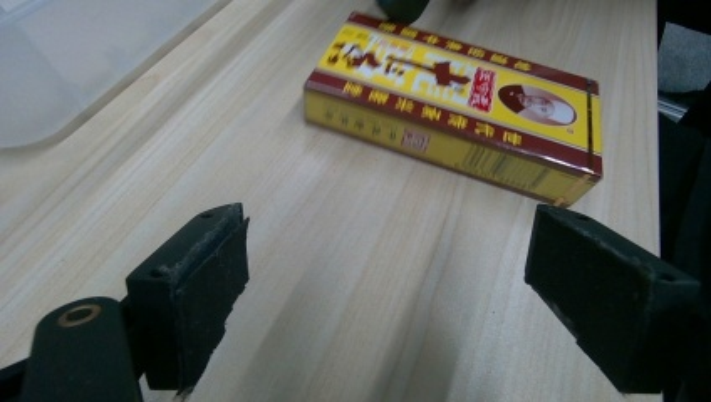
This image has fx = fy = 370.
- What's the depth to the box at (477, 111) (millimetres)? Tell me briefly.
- The box at (477, 111) sits 149mm from the camera.
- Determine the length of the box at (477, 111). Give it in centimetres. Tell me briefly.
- The true length of the box at (477, 111), not its pixel size, is 12.0cm.
